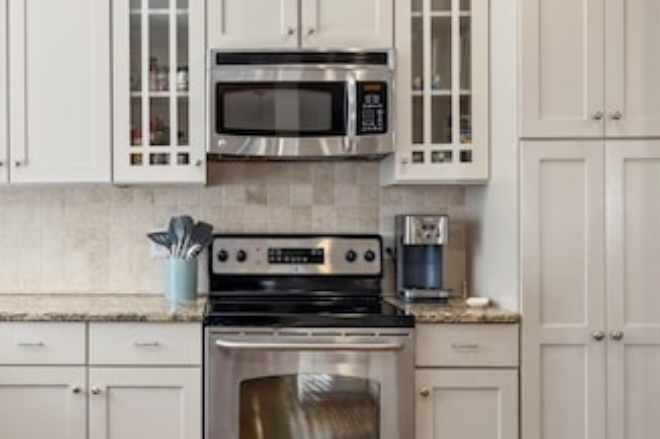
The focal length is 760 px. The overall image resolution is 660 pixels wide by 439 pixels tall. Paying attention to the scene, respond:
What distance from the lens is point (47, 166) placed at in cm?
288

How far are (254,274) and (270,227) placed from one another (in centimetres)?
22

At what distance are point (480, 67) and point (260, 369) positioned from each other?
1.43 m

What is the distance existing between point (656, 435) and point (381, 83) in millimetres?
1595

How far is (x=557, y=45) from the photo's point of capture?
9.52ft

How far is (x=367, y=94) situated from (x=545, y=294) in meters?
0.98

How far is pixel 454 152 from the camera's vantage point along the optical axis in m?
3.09

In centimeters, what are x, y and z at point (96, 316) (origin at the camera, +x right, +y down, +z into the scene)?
(-82, 34, 260)

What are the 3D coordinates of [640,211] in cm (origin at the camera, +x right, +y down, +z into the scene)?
(107, -3, 290)

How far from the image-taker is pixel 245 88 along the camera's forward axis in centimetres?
296

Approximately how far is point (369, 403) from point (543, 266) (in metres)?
0.79

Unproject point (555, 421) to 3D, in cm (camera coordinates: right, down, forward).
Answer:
(78, 72, 286)

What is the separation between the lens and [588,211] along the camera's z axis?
2.88 metres

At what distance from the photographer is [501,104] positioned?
9.85 feet

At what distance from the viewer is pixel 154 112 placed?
2963mm

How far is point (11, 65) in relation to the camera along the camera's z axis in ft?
9.33

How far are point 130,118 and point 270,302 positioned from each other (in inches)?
36.0

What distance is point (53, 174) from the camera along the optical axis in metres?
2.88
